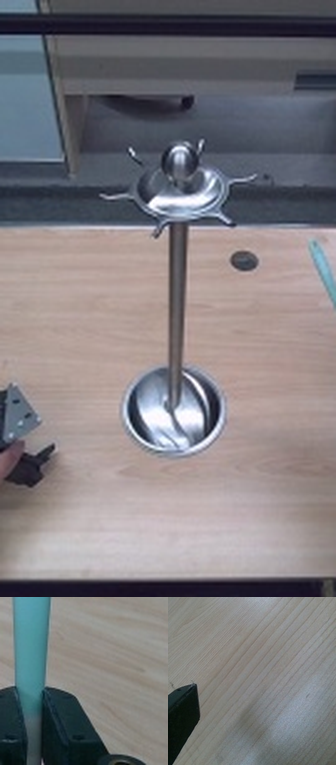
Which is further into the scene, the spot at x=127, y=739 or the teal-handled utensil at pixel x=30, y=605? The spot at x=127, y=739.
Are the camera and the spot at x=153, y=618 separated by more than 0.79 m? No.
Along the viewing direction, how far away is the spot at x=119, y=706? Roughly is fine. Maybe 0.33 m.
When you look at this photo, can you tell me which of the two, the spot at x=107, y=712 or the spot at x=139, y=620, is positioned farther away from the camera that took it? The spot at x=139, y=620, by depth.
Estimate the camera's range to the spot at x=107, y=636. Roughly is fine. Estimated at 0.38 m.
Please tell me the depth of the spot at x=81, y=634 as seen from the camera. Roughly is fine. Depth: 0.38 m.
